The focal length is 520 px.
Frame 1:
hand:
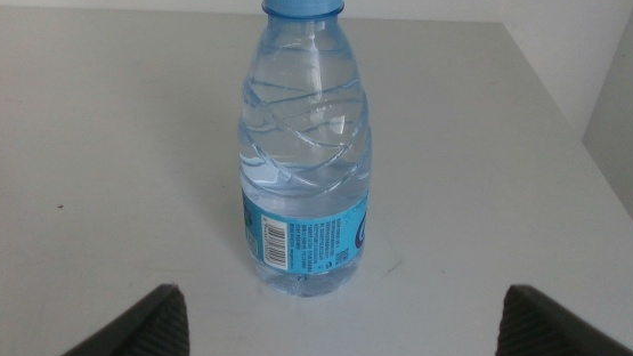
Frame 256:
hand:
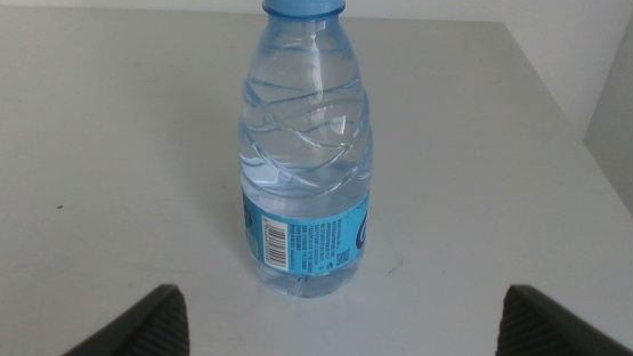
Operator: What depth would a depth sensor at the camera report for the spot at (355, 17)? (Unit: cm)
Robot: 60.7 centimeters
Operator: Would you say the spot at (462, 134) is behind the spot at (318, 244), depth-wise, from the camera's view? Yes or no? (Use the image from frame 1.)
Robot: Yes
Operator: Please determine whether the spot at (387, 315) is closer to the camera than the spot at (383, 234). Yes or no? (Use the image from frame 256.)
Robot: Yes
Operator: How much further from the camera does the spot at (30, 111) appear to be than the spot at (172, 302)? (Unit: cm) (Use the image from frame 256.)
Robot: 31.7 centimeters
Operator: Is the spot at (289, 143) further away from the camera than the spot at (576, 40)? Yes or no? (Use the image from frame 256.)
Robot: No
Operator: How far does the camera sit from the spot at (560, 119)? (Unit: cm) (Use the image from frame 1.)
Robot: 44.7 centimeters
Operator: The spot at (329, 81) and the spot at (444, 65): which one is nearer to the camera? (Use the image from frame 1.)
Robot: The spot at (329, 81)
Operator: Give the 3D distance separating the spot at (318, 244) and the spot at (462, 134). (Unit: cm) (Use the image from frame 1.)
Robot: 21.6 centimeters
